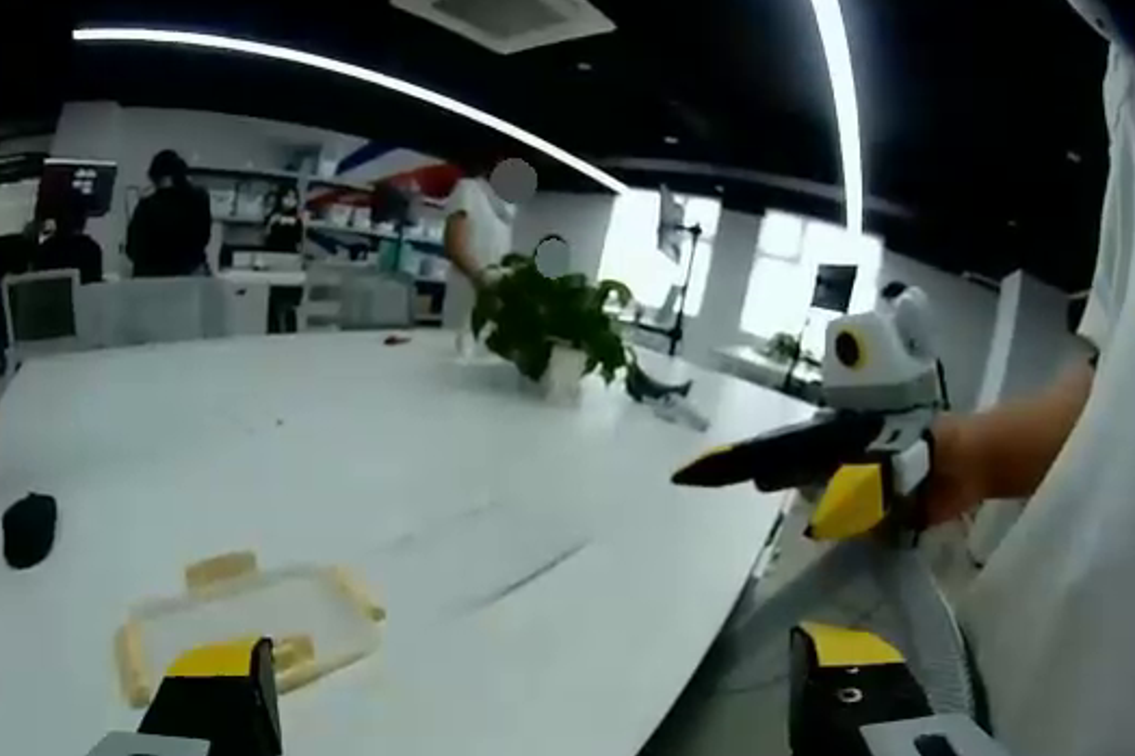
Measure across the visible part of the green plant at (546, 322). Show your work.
True size: about 31.7 cm
Endpoints: (477, 303), (623, 344)
Size in pixels = sqrt((623 - 477)^2 + (344 - 303)^2) = 152 px
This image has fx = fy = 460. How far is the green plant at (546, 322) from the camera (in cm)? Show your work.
Depth = focal length * true size / size in pixels = 460 * 31.7 / 152 = 95.9 cm
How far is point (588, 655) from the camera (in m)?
0.316
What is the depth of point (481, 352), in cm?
120.8
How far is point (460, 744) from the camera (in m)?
0.224
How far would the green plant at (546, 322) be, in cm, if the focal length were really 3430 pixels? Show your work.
Depth = focal length * true size / size in pixels = 3430 * 31.7 / 152 = 715.3 cm
